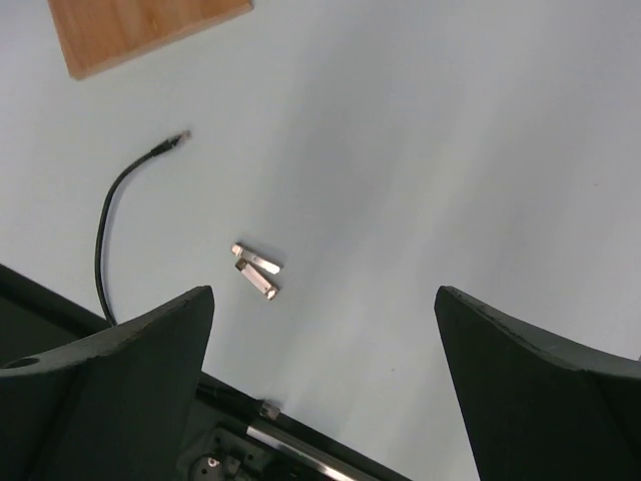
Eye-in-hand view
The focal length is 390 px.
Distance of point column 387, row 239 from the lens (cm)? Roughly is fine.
41 cm from the camera.
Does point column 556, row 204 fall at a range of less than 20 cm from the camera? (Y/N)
N
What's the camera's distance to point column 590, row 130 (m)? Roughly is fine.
Roughly 0.37 m from the viewpoint.
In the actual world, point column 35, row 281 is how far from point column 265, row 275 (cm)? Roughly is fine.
Straight line: 30 cm.
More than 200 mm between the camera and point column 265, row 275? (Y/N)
Y
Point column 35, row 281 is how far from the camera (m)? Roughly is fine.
It's 0.48 m away.
